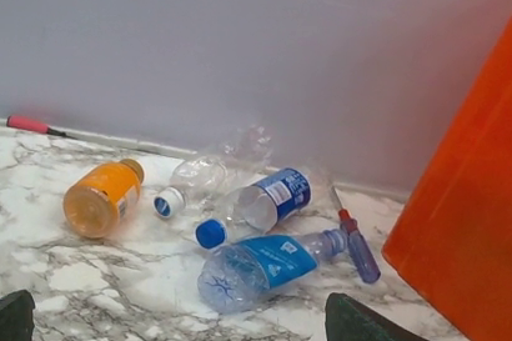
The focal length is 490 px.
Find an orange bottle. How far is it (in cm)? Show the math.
Position in the image: (104, 195)
Edges: (85, 176), (125, 216)
Size in pixels = √((125 - 85)² + (216 - 176)²) = 57 px
Physical size ≈ 5.9 cm
Distance from the camera = focal length × physical size / size in pixels = 490 × 5.9 / 57 = 50.7 cm
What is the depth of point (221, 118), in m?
0.69
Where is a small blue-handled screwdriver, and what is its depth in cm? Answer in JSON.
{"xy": [365, 261], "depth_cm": 59.7}
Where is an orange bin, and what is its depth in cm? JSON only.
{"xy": [492, 239], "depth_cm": 50.2}
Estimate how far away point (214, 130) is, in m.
0.70
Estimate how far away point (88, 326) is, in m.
0.46
